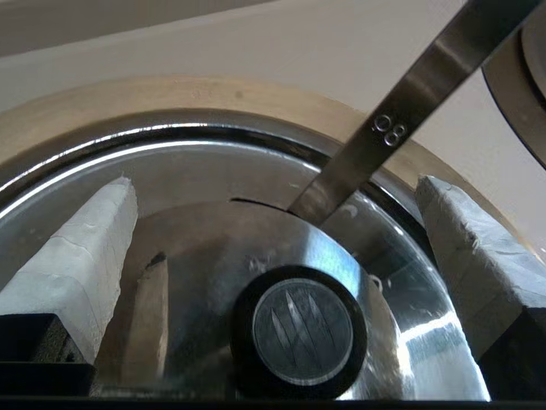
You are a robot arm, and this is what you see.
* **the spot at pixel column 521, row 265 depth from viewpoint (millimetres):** 91
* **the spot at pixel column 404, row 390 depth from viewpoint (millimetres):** 133
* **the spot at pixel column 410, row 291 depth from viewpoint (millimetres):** 152
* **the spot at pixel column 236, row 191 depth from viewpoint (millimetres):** 159
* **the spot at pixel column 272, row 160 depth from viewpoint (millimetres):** 167
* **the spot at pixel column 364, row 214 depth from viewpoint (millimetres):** 166
